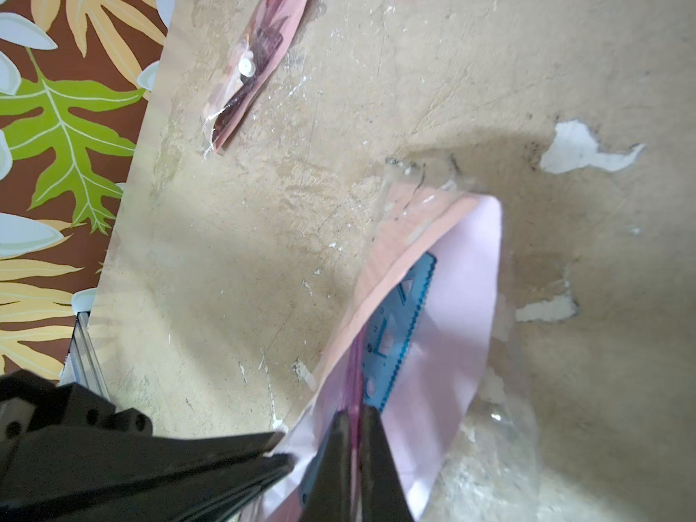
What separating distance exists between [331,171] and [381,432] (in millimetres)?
157

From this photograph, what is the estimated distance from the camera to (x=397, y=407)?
13.5 centimetres

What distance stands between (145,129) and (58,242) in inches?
9.05

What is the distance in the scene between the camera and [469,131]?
0.145m

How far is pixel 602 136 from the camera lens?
113mm

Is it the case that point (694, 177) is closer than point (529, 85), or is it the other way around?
point (694, 177)

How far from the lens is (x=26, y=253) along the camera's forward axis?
45.8 centimetres

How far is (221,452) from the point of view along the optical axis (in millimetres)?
104

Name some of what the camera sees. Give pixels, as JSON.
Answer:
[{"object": "magenta ruler", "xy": [357, 370]}]

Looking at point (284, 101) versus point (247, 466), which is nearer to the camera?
point (247, 466)

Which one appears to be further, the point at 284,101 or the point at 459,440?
the point at 284,101

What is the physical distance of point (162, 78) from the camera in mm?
435

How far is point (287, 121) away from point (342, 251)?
12.1 cm

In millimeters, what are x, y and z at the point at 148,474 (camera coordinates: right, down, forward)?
(-64, 63, 94)

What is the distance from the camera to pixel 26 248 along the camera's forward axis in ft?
1.495

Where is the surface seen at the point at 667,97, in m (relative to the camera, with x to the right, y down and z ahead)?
(0.114, -0.054, 0.103)

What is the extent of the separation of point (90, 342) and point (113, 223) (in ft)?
0.630

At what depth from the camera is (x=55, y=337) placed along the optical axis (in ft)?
1.701
